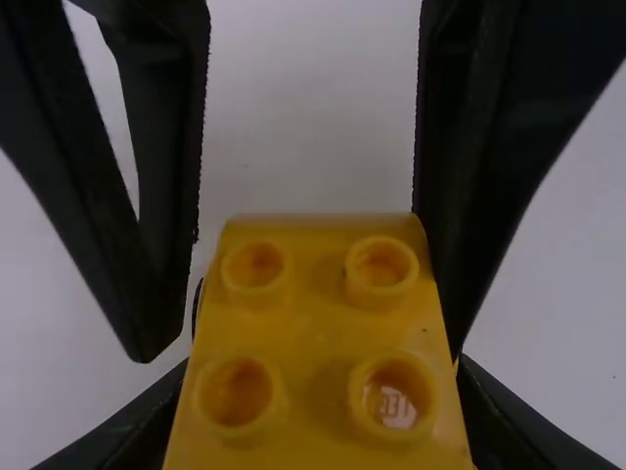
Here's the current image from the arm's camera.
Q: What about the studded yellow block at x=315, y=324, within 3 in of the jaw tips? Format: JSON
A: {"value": true}
